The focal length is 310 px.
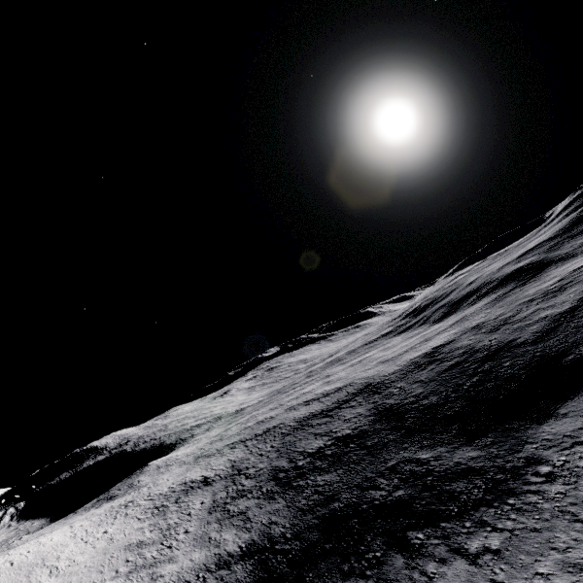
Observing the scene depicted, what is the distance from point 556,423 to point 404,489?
17186 mm

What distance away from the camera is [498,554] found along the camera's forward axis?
22.7 metres

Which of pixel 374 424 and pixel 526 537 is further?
pixel 374 424

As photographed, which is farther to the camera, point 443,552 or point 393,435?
point 393,435

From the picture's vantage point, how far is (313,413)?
7836 centimetres

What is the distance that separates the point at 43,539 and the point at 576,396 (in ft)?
286

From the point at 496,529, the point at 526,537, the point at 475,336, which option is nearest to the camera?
the point at 526,537

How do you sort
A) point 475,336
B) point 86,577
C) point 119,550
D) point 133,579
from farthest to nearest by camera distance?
point 475,336
point 119,550
point 86,577
point 133,579

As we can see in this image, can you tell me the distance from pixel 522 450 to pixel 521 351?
2110 centimetres

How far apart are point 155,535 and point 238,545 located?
1864 centimetres

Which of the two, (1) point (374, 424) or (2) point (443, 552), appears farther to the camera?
(1) point (374, 424)

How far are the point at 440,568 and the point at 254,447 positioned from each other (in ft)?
182

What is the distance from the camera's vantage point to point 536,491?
1012 inches

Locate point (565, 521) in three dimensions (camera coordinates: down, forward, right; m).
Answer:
(16.37, 21.91, 19.32)

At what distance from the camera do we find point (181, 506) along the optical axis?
57.4 m

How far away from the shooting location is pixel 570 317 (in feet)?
155

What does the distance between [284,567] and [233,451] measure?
46.4 metres

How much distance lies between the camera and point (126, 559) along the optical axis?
149ft

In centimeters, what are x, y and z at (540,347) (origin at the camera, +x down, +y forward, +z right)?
(825, 4490, 3563)

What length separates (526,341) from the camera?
49.1 meters

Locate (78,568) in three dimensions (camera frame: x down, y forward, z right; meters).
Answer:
(41.98, 45.25, -32.11)

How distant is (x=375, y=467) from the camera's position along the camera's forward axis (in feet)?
140

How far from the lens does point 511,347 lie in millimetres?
50440
